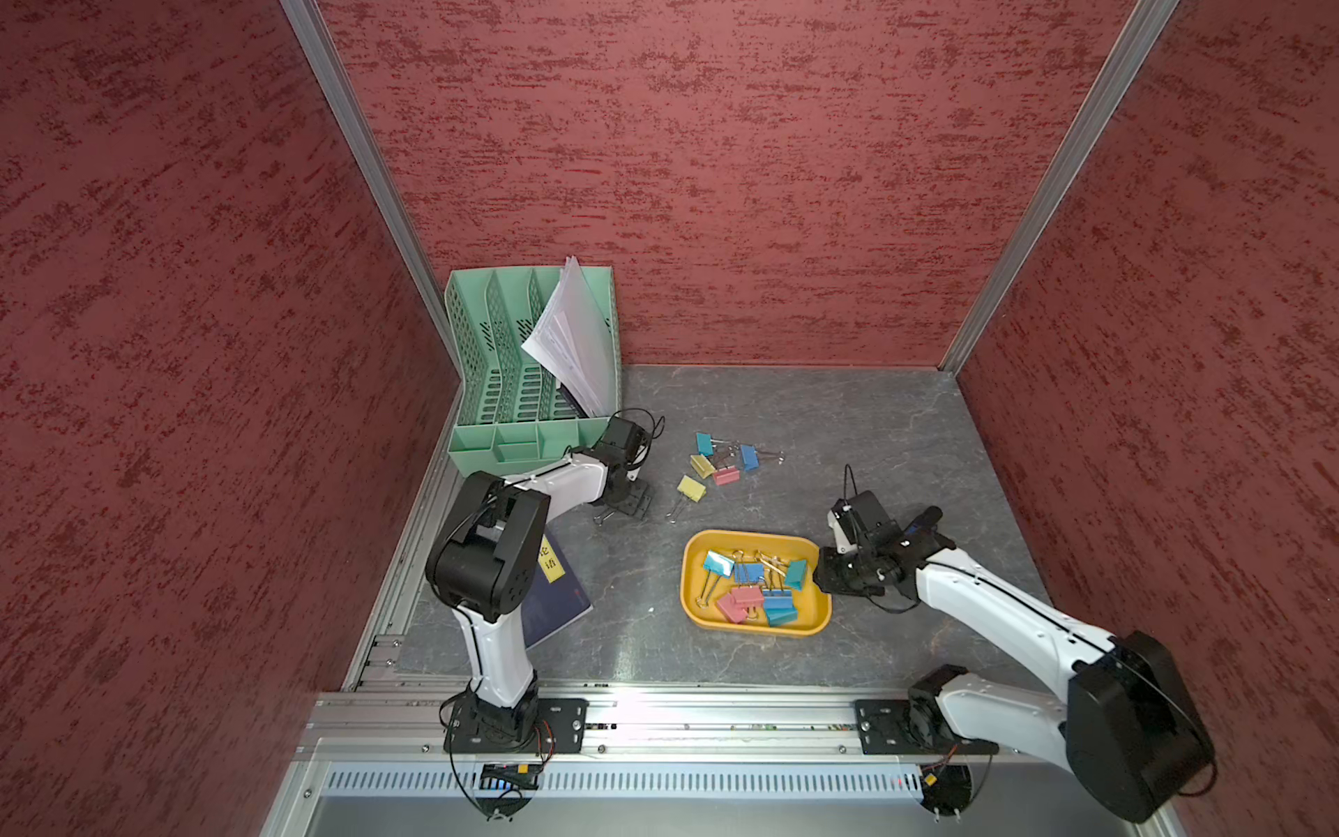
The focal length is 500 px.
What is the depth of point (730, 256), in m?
1.029
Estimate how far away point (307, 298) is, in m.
0.747
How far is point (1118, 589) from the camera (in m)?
0.784
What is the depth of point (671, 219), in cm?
96.5
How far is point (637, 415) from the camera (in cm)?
114.4
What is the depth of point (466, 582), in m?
0.505
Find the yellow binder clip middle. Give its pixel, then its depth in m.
(690, 488), 1.005 m
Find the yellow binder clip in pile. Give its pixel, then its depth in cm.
(699, 464), 103.4 cm
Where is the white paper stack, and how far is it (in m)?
(575, 340), 0.961 m
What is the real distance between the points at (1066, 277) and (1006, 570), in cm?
53.7
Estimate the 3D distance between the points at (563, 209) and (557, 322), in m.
0.220
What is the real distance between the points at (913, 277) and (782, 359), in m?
0.343
